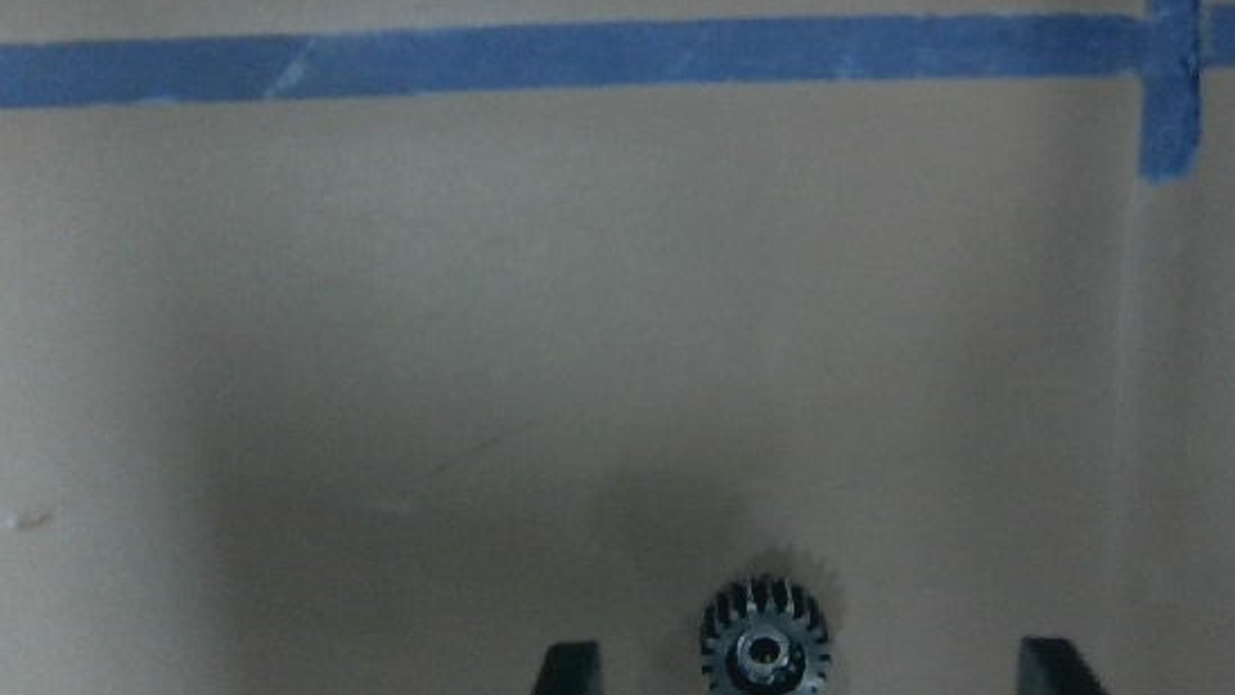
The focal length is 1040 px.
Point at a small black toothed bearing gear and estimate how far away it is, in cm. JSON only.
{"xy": [761, 628], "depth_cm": 17.7}
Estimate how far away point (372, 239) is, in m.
0.170
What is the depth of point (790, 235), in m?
0.170
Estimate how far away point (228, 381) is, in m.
0.174
